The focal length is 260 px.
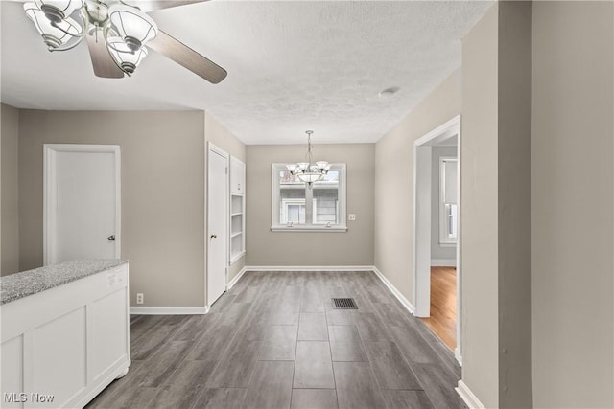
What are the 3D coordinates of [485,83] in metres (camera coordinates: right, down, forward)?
(1.13, -0.76, 1.66)

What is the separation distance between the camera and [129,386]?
2010 mm

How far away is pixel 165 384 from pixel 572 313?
2.65 metres

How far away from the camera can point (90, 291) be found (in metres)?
1.78

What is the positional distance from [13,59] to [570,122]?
12.9 feet

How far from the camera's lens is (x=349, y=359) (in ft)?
7.66

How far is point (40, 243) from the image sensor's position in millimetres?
3309

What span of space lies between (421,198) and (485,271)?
1.71 m

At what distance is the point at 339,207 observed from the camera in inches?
218

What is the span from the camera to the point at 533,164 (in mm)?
1516

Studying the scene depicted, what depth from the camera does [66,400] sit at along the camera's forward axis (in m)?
1.61

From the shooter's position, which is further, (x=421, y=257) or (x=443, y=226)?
(x=443, y=226)

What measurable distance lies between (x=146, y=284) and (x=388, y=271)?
3564 mm

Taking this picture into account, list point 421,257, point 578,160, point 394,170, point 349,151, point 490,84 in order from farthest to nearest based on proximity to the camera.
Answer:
point 349,151
point 394,170
point 421,257
point 490,84
point 578,160

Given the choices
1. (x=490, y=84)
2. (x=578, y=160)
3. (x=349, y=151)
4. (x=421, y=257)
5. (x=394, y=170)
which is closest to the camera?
(x=578, y=160)

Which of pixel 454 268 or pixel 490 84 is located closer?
pixel 490 84

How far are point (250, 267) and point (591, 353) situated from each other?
4.91 metres

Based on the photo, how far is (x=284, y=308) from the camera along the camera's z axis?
3469 millimetres

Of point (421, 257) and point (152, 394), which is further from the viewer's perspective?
point (421, 257)

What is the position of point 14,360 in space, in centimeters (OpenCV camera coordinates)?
(-147, 79, 133)

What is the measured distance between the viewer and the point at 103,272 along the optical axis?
6.20 ft

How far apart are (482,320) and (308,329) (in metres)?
1.76

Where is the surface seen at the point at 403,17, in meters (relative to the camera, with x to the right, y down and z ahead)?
(0.61, -1.19, 1.67)
